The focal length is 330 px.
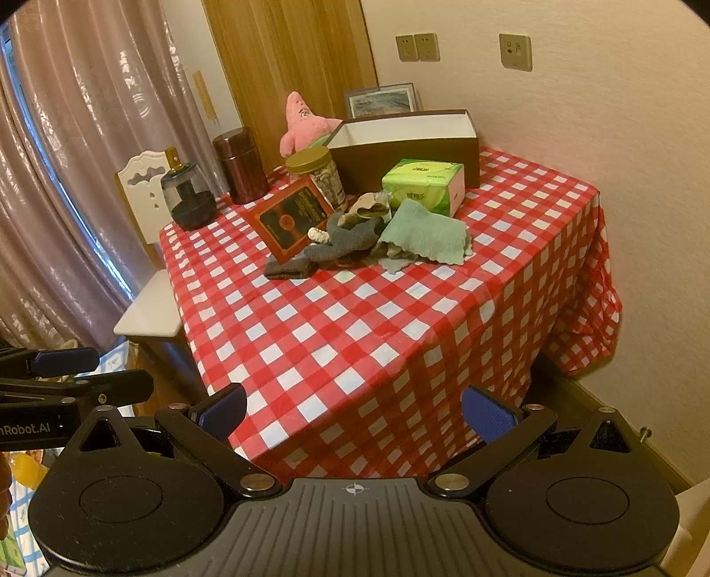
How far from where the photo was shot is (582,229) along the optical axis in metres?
0.56

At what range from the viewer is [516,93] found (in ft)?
2.00

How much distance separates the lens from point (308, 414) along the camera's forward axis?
1.191ft

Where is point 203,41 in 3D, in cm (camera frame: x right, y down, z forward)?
(-49.8, -88.0, 74.7)

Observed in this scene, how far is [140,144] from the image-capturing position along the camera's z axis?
128.4cm

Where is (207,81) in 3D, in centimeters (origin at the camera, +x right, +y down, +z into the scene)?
(-53.1, -81.8, 91.3)

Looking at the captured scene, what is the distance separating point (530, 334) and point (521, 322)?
84mm

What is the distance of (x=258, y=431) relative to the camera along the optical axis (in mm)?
357

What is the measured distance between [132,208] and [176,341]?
645mm

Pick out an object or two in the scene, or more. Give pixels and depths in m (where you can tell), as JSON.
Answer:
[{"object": "pink starfish plush", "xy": [304, 121], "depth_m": 0.831}, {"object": "open brown box", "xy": [408, 142], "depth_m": 0.603}, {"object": "dark knitted band", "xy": [289, 268]}, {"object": "grey sock", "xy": [350, 237], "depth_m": 0.514}, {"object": "green cloth", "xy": [425, 233], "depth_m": 0.500}]

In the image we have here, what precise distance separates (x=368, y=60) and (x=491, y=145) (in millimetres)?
533

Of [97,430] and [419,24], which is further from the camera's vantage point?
[419,24]

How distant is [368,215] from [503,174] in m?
0.39

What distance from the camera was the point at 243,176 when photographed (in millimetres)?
781

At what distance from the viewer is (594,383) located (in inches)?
34.09

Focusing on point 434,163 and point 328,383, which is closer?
point 328,383

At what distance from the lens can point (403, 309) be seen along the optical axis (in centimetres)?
45.1

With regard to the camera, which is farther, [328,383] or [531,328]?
[531,328]
